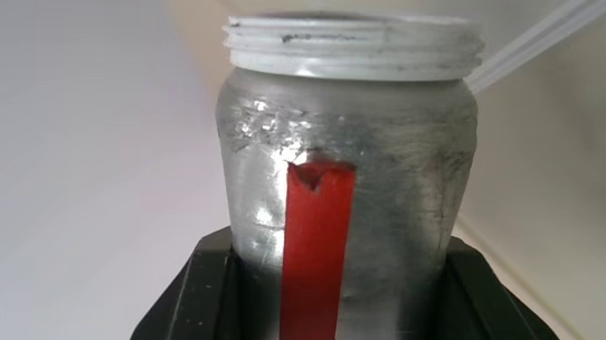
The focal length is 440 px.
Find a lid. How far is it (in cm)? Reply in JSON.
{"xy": [320, 45], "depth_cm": 5.9}
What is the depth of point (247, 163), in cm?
6.7
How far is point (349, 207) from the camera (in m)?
0.06
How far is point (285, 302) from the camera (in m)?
0.07
